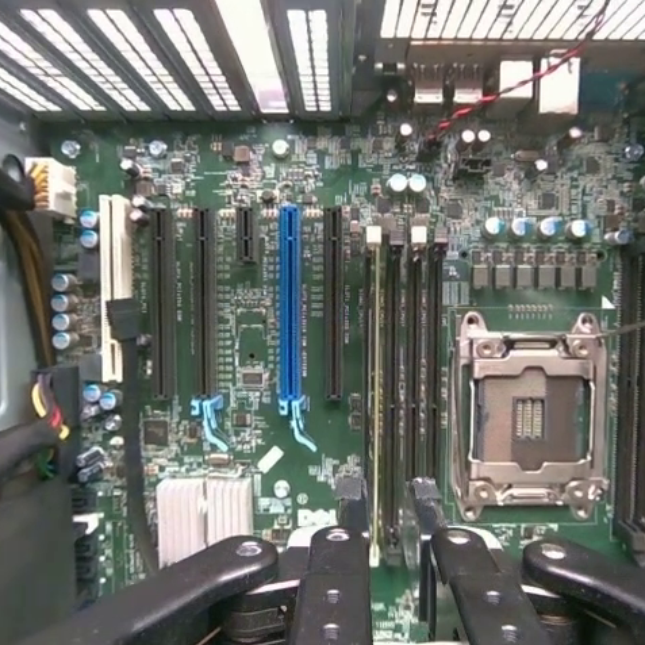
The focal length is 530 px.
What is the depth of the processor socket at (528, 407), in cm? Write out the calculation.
Physical size ≈ 8.4 cm
Endpoints: (528, 333), (528, 505)
Apparent size = 505 - 333 = 172 px
Distance = focal length · physical size / apparent size = 530 · 8.4 / 172 = 25.9 cm
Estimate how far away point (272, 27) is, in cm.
16.8
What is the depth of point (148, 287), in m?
0.257
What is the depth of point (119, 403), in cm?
25.7
